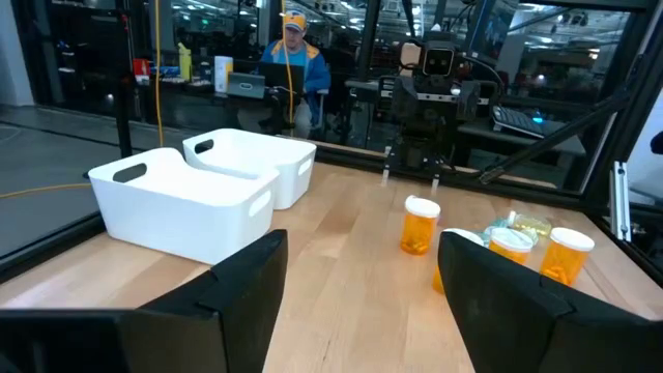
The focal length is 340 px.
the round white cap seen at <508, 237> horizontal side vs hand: right
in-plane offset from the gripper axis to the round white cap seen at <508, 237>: 19 cm to the right, then 13 cm down
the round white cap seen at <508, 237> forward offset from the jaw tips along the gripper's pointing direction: 25 cm
